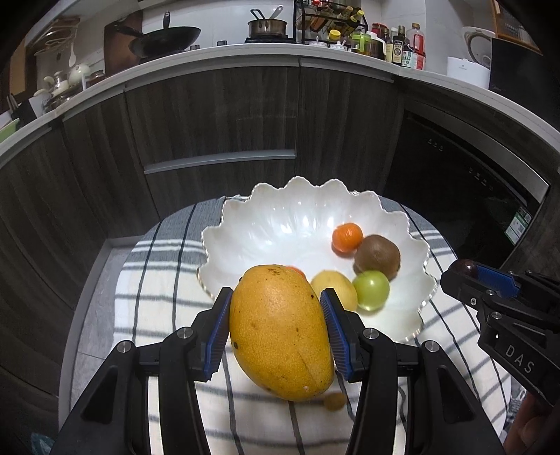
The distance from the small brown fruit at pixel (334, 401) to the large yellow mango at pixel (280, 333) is 0.152 m.
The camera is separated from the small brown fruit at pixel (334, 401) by 0.161 m.
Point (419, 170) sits 0.595 m from the camera.
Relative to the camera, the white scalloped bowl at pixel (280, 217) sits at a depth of 0.331 m.
